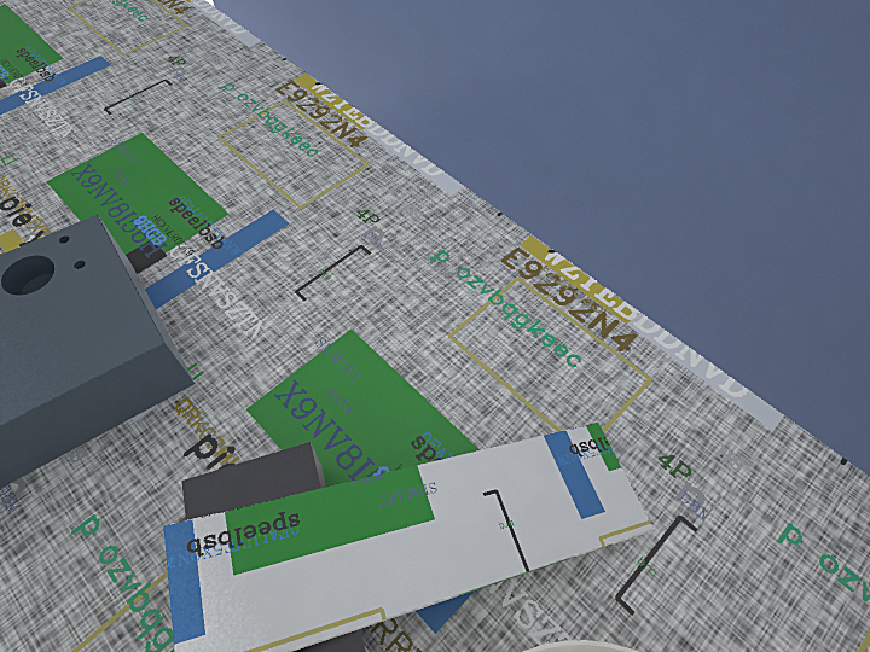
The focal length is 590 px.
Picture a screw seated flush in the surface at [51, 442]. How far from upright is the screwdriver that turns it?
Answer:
about 90 degrees
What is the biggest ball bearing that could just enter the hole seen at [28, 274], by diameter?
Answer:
about 3 cm
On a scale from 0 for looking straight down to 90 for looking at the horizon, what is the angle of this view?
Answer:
about 32 degrees
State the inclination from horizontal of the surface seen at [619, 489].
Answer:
about 13 degrees
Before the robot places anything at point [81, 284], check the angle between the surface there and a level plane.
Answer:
about 0 degrees
